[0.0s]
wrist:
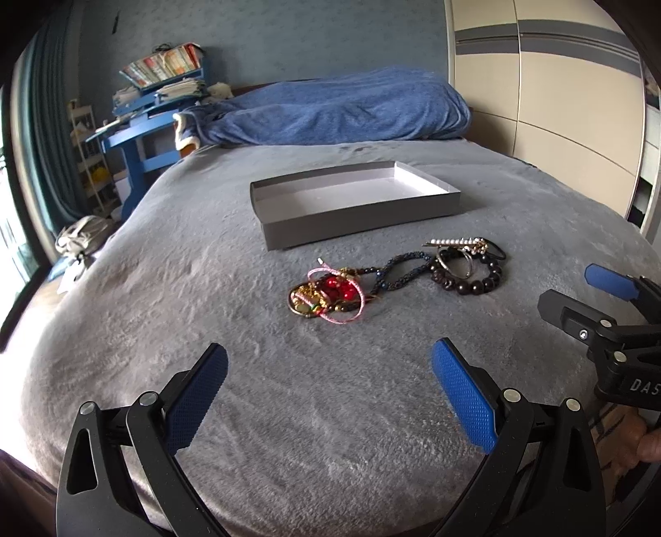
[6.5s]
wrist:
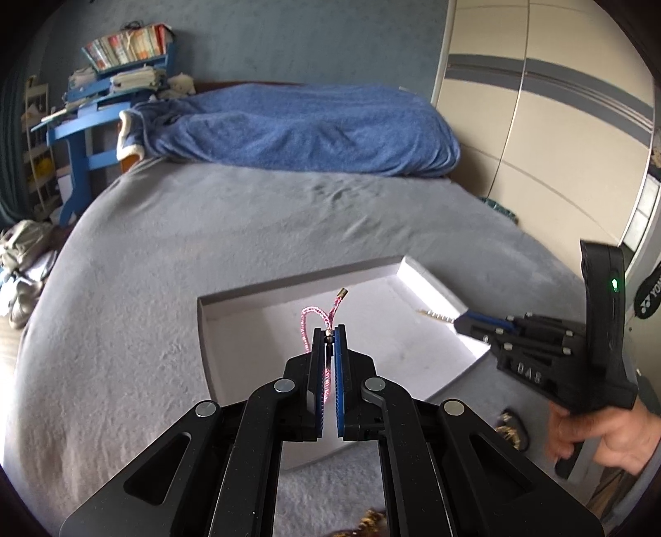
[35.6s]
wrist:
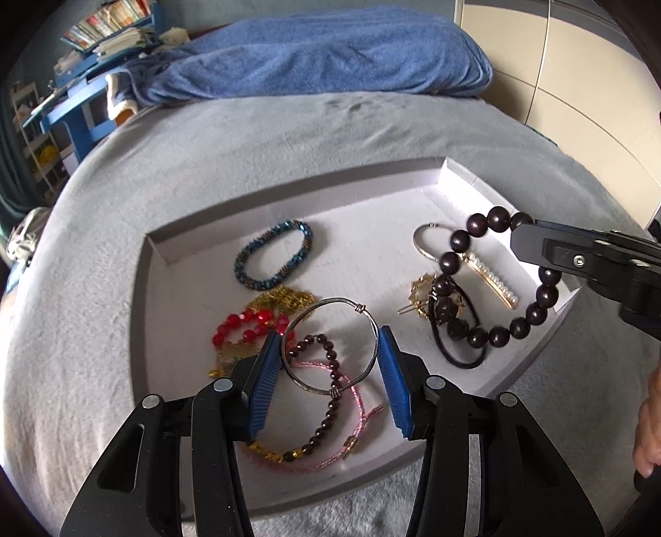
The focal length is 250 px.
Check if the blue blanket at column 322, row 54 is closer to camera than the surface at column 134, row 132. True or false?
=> false
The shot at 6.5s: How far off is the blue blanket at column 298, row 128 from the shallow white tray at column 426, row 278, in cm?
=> approx 75.0 centimeters
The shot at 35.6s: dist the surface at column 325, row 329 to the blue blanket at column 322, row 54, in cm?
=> Approximately 83.5 centimeters.
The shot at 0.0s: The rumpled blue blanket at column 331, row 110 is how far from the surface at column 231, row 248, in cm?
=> They're about 95.1 centimeters apart.
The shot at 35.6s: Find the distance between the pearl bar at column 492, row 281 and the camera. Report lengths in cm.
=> Somewhere near 16.9 centimeters.
